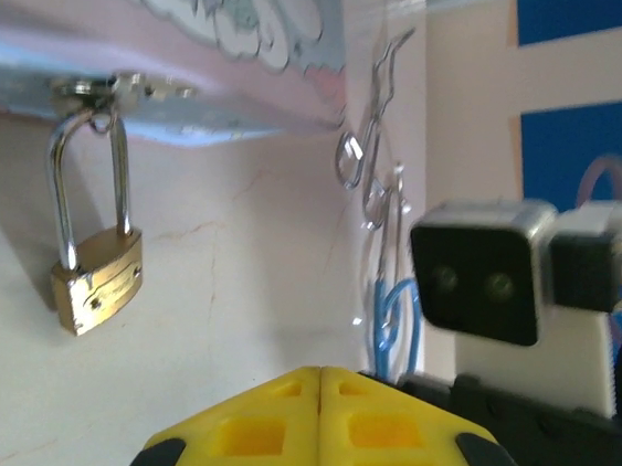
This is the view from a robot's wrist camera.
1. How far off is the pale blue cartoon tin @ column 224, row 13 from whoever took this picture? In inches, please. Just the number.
4.1
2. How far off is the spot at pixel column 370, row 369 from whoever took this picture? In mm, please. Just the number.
396
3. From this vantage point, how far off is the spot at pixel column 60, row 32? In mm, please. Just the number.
69
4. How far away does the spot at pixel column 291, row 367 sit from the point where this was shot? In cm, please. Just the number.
27.3
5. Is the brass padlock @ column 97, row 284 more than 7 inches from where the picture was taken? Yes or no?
No
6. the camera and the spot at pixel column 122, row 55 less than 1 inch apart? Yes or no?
No
